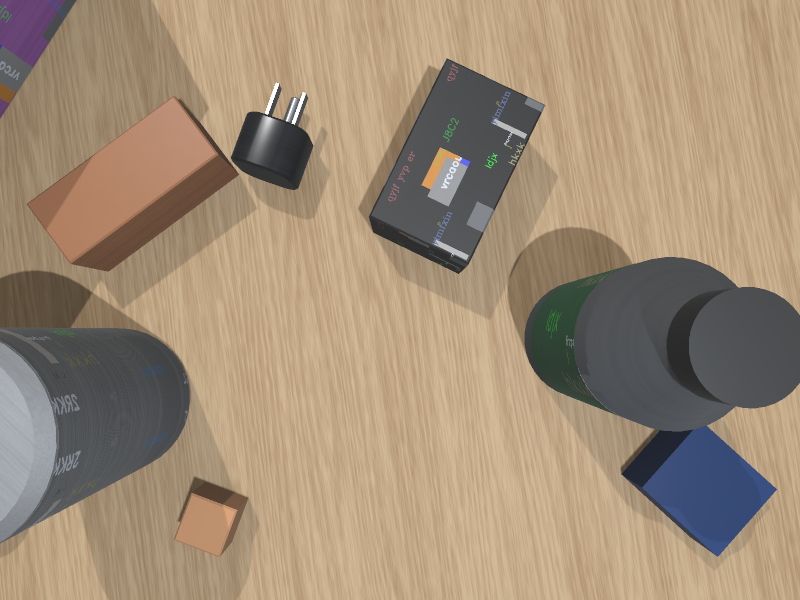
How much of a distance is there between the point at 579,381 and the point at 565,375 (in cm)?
1.7

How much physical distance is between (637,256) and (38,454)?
0.839 feet

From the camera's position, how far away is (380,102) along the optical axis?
304mm

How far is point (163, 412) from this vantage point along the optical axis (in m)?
0.260

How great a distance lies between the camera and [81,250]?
26.4 cm

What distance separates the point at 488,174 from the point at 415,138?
0.033m

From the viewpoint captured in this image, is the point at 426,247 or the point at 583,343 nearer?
the point at 583,343

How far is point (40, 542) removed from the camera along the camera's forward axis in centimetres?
29.4

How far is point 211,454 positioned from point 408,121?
18.4 cm

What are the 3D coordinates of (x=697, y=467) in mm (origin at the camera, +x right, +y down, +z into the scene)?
(128, 72, 270)

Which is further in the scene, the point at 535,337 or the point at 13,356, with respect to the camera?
the point at 535,337

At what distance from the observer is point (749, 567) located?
0.293 metres

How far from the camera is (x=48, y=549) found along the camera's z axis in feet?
0.964

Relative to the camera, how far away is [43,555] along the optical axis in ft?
0.964

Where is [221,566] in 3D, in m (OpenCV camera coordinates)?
(-0.083, 0.124, 0.293)

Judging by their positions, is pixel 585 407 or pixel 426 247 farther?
pixel 585 407

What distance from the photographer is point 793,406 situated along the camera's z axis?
297 millimetres
